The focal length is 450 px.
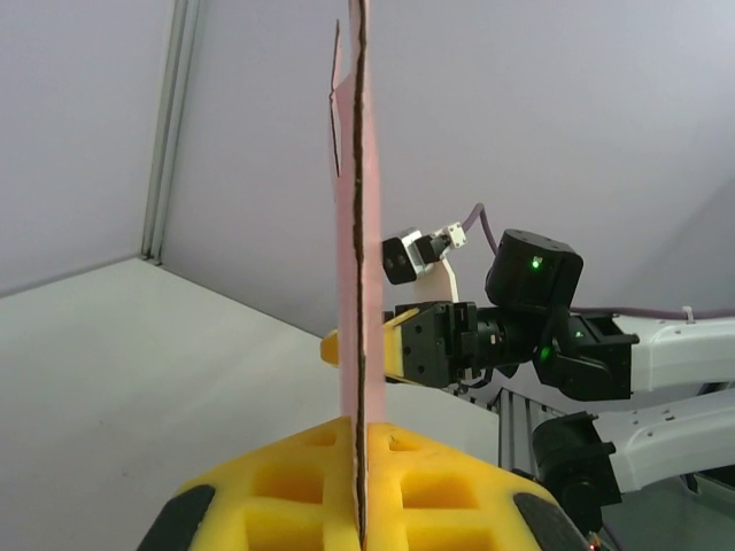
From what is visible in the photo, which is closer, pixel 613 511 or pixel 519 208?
pixel 613 511

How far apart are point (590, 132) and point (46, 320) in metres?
0.807

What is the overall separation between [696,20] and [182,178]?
846 mm

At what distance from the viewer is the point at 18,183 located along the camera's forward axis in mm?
612

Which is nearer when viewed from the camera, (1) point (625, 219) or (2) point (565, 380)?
(2) point (565, 380)

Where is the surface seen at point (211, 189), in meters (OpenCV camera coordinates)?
(-0.288, -0.162, 0.851)

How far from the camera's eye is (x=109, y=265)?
0.801 meters

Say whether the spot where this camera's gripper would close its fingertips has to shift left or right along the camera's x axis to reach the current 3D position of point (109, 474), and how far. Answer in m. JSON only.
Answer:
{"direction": "left", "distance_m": 0.243}

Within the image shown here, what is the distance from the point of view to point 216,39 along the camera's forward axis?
768 mm

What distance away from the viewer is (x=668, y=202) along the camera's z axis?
2.130 feet

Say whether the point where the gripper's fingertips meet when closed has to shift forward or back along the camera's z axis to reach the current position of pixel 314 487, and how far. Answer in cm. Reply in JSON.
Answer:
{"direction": "back", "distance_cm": 2.3}

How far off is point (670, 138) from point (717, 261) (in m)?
0.195

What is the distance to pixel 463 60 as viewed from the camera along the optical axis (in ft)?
2.204

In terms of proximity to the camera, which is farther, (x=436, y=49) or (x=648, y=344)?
(x=436, y=49)

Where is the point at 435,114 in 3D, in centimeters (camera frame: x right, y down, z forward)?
(11.3, -25.3, 70.4)

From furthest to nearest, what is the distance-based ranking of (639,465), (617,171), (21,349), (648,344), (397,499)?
(617,171)
(21,349)
(639,465)
(648,344)
(397,499)

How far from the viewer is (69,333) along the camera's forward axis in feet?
1.945

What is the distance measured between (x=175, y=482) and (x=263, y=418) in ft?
0.451

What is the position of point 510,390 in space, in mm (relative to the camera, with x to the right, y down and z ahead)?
(261, 205, 799)

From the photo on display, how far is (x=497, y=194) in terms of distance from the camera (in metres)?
0.712

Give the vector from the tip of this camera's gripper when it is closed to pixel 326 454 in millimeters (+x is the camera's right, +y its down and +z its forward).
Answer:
(-8, -5, -18)

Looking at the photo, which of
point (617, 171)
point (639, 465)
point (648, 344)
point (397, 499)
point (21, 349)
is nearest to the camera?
point (397, 499)

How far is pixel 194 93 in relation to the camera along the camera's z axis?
2.654ft

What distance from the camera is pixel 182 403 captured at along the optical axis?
537 millimetres

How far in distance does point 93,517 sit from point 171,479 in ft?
0.235

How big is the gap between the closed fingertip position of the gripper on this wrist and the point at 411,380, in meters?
0.234

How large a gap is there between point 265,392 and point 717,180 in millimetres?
692
